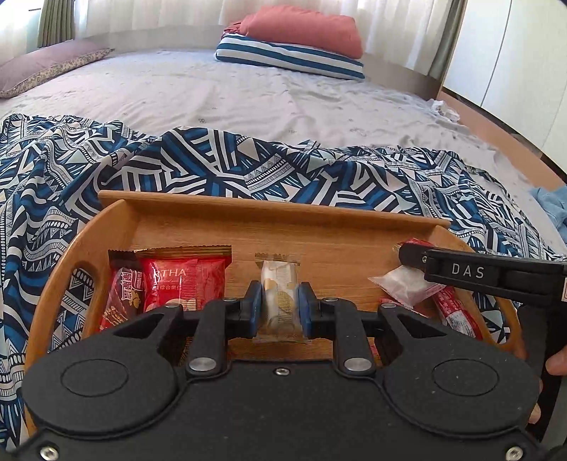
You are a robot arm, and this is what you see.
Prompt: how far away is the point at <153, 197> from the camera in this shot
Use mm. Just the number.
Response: 201

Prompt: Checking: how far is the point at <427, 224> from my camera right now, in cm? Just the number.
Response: 26.3

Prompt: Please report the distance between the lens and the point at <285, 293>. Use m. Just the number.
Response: 0.138

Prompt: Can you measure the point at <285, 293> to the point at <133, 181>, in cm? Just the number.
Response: 20.4

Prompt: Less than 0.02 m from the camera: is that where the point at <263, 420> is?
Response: No

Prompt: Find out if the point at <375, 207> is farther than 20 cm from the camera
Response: Yes

